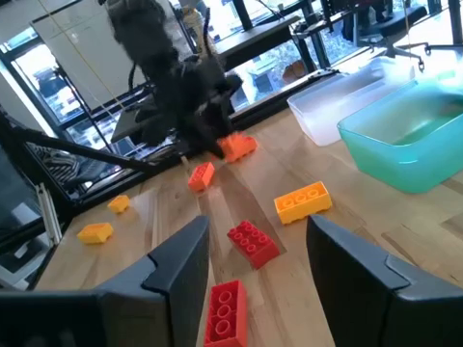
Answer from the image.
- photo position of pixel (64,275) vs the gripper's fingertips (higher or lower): lower
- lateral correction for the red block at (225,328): left
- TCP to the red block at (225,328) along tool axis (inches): 4.5
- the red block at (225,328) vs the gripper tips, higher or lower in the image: lower
